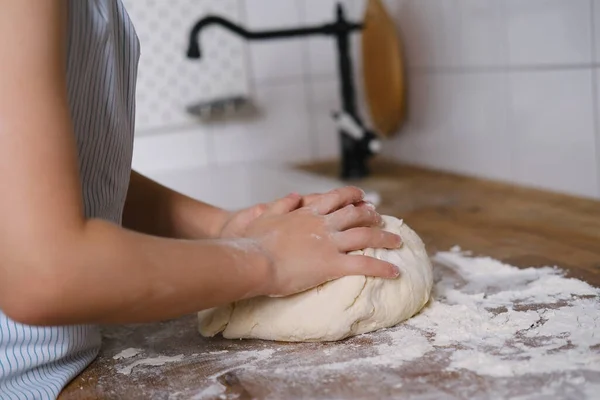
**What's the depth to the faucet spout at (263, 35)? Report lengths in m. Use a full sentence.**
The faucet spout at (263, 35) appears at a camera distance of 1.81 meters.

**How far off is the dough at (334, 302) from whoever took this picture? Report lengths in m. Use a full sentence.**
The camera sees the dough at (334, 302) at a depth of 1.03 meters.

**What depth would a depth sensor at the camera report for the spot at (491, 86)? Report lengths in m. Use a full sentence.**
The spot at (491, 86) has a depth from the camera of 1.64 meters.

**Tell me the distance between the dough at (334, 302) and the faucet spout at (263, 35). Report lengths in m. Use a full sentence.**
distance from the dough at (334, 302) to the faucet spout at (263, 35) is roughly 0.86 meters

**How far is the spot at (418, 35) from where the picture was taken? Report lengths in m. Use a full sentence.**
The z-distance from the camera to the spot at (418, 35) is 1.87 meters.

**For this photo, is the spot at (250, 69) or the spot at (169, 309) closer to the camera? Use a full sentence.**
Weighing the spot at (250, 69) against the spot at (169, 309) for camera distance, the nearer is the spot at (169, 309).

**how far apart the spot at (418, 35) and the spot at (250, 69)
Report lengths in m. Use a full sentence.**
The estimated distance from the spot at (250, 69) to the spot at (418, 35) is 0.38 meters.

